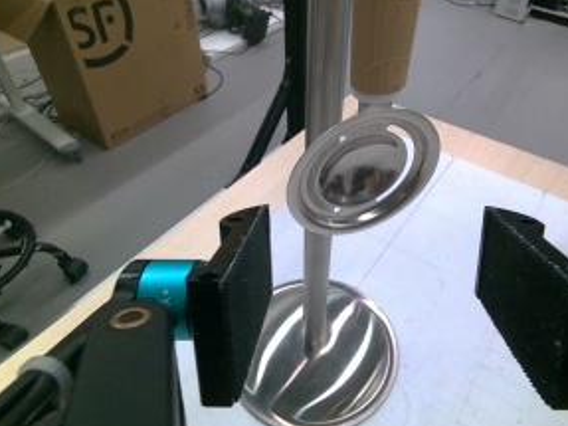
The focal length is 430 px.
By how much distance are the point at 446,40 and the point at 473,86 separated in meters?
0.539

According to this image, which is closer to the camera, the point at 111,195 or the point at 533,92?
the point at 111,195

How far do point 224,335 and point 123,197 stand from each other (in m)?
1.446

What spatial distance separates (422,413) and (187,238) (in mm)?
301

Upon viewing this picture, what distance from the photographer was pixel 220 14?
2219 millimetres

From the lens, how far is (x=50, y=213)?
139.0cm

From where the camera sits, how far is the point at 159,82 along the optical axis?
165.3cm

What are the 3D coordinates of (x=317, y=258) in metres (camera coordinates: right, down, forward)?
(0.024, 0.031, 0.295)

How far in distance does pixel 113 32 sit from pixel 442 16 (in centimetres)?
206.3

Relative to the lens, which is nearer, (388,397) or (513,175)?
(388,397)

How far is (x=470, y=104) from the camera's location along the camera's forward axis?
1.861 meters

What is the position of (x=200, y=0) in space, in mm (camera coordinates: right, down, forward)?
(-399, -1038, 2171)

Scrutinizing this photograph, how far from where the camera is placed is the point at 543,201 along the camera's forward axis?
0.503 meters

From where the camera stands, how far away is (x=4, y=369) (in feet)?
1.293

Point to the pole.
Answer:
(321, 129)

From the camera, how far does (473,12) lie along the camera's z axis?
267.7cm

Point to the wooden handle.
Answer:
(386, 34)

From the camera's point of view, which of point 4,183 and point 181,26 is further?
point 181,26

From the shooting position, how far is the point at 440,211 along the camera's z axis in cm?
49.4
